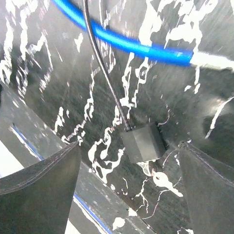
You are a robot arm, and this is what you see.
Query: In the left-right direction, how far is the thin black lead located at (144, 142) from the fingers?
Result: 14mm to the right
Query: What is the projected distance from the fingertips to the thin black lead located at (144, 142) along the approach direction?
Result: 27mm
